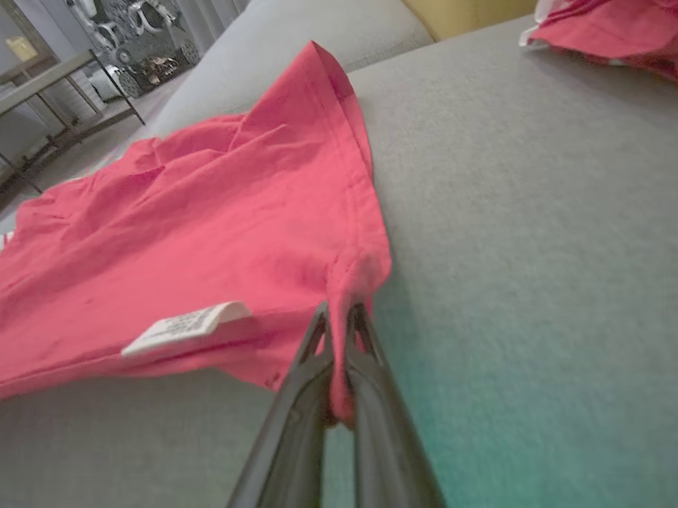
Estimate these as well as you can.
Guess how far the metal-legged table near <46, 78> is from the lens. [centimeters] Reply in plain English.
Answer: From the viewpoint of this photo, the metal-legged table near <46, 78> is 176.4 cm away.
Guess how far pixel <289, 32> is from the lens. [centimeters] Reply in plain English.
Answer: Measured from the camera, pixel <289, 32> is 71.1 cm away.
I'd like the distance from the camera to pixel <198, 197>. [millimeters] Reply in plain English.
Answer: Measured from the camera, pixel <198, 197> is 240 mm away.
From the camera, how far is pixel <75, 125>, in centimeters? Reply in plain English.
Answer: The range from the camera to pixel <75, 125> is 272.8 cm.
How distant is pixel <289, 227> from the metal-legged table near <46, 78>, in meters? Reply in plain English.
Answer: A string stretched from the metal-legged table near <46, 78> to pixel <289, 227> would measure 2.311 m.
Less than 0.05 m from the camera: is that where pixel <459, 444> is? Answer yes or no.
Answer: no
